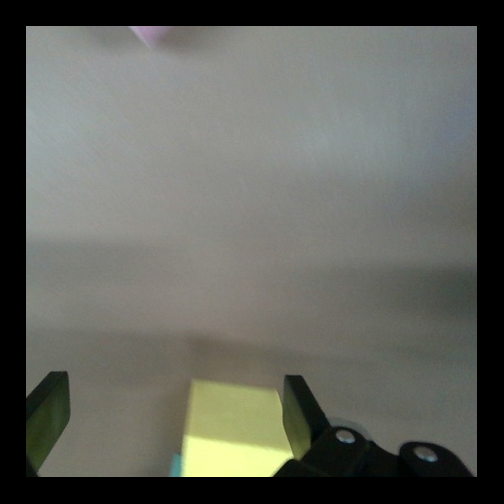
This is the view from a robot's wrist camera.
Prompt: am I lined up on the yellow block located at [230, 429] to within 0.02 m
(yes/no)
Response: No

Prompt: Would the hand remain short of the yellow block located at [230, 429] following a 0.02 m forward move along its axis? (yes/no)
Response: Yes

